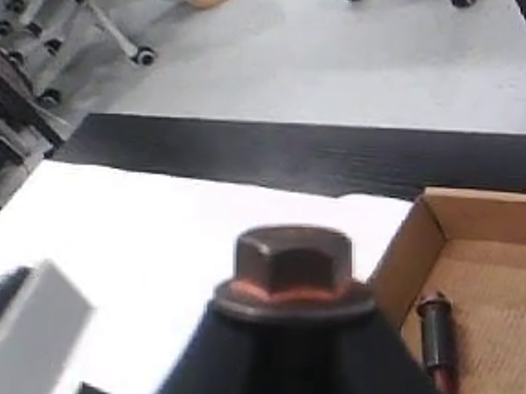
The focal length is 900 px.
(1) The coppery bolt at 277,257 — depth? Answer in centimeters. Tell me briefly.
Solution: From where the picture was taken, the coppery bolt at 277,257 is about 10.6 cm away.
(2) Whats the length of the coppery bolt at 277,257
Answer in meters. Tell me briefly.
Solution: At its longest, the coppery bolt at 277,257 measures roughly 0.014 m.
